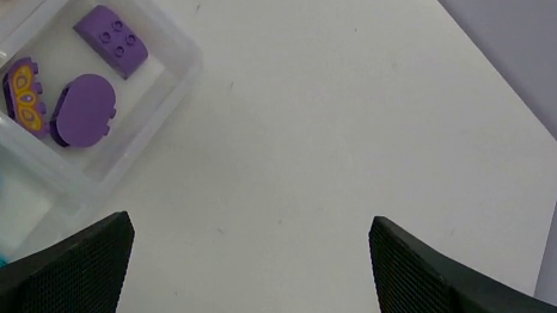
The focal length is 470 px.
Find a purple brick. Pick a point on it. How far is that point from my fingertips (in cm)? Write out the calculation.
Where the fingertips would meet: at (248, 221), depth ~ 14.9 cm
Purple brick: at (103, 30), depth ~ 40.5 cm
Forward = object depth - fingertip depth = 40.5 - 14.9 = 25.6 cm
Right of the fingertips ~ -13.7 cm
Down from the fingertips ~ -13.5 cm
Distance = sqrt(forward**2 + right**2 + down**2) = sqrt(25.6**2 + (-13.7)**2 + (-13.5)**2) = 32.0 cm
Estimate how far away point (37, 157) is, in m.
0.324
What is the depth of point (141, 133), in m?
0.366
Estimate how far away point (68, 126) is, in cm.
37.8
